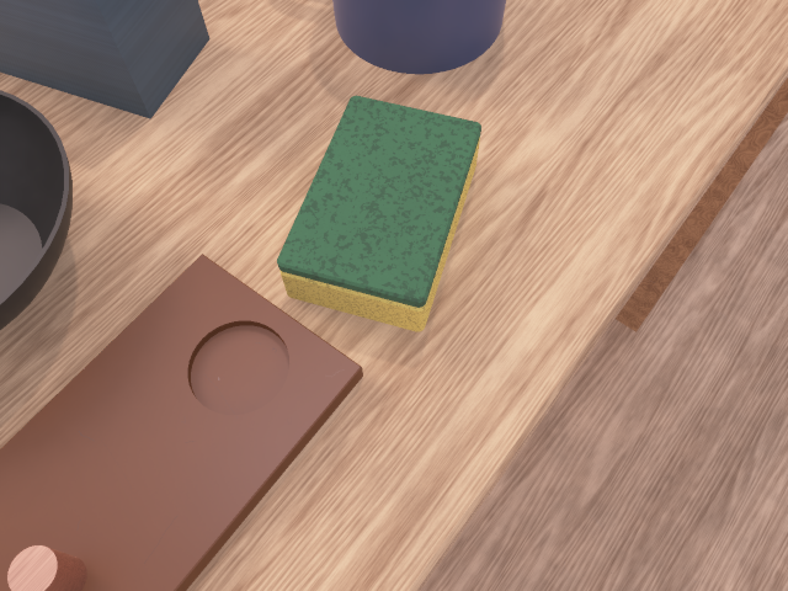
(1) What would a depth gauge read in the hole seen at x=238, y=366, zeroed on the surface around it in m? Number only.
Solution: 0.004
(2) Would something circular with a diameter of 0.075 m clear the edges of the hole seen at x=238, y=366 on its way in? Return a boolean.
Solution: false
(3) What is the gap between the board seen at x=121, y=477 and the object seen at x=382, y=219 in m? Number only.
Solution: 0.009
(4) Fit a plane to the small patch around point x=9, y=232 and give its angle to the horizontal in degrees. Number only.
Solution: 0
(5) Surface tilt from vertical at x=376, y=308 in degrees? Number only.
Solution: 0
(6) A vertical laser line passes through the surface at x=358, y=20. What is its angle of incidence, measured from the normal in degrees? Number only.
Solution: 89
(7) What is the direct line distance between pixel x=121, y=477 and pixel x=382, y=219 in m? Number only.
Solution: 0.133
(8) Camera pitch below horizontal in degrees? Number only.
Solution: 62
